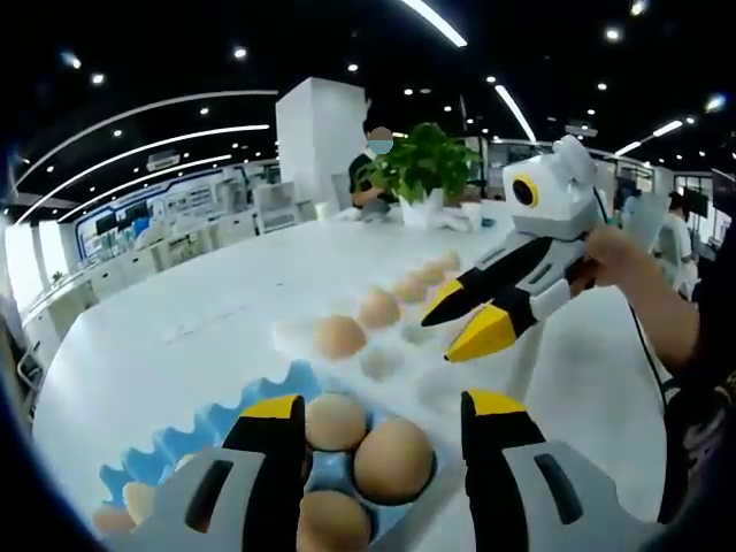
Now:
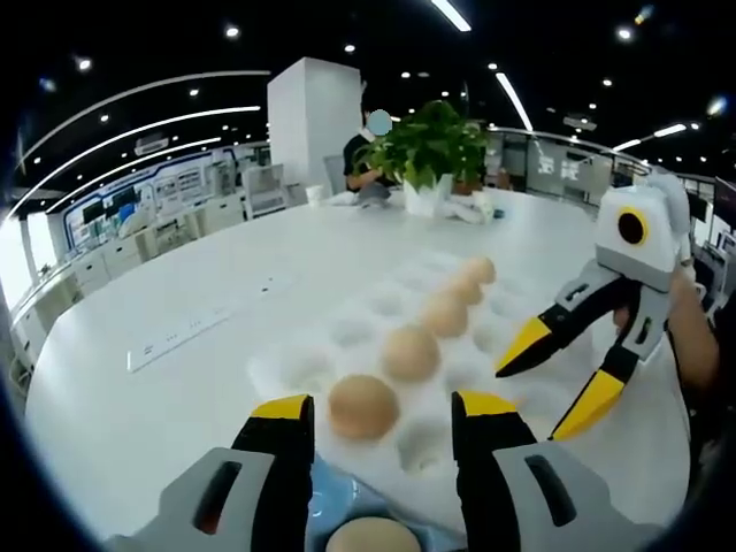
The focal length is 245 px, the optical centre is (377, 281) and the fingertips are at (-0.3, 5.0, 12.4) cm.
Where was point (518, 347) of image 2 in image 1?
[436, 302]
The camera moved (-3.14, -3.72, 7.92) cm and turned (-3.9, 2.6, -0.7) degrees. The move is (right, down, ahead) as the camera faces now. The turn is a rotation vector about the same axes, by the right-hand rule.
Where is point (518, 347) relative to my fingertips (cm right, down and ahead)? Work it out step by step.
Same point in image 1: (436, 302)
Lens distortion: too large to triangulate
Depth by eye: about 13.7 cm
Right of the camera: about 9.2 cm
Down from the camera: about 4.3 cm
Offset = (right, down, depth) - fingertips = (9.2, 4.3, 13.7) - (-0.3, 5.0, 12.4) = (9.5, -0.7, 1.3) cm
If I closed now, would that point be between the fingertips? no
